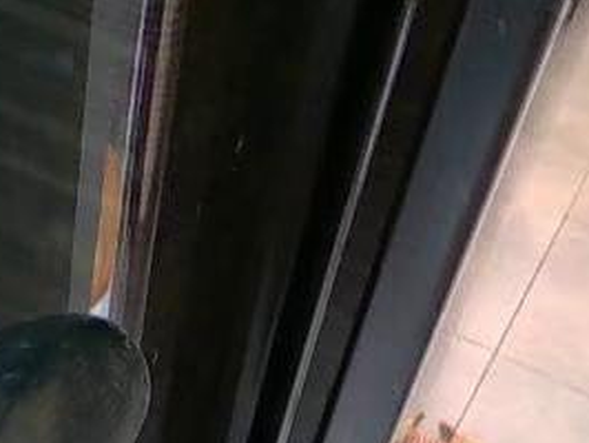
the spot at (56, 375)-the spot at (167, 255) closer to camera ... the spot at (56, 375)
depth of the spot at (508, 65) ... 124 millimeters
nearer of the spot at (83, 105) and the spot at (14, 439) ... the spot at (14, 439)
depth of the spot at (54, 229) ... 128 millimeters
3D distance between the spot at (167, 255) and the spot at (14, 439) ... 64 millimeters
